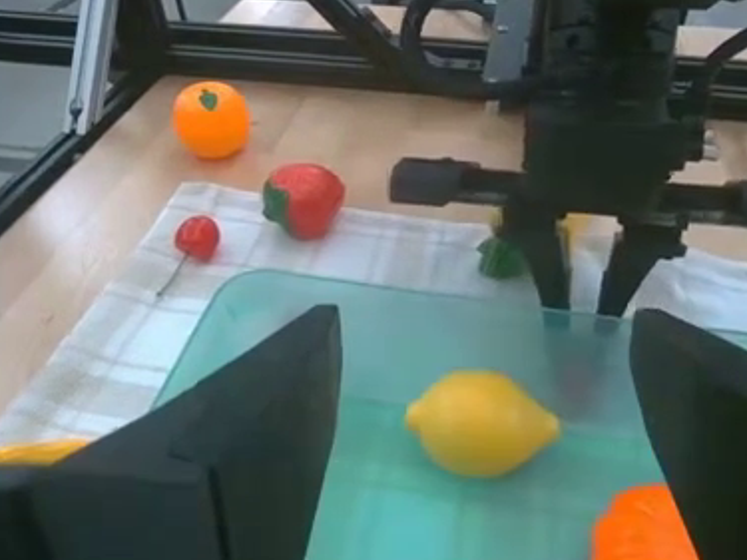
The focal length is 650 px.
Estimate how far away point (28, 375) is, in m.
0.319
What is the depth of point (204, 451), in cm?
6.3
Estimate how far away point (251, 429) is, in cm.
7.0
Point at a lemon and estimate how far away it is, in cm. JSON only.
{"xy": [481, 423], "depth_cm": 25.7}
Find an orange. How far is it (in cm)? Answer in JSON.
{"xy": [210, 108], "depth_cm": 43.9}
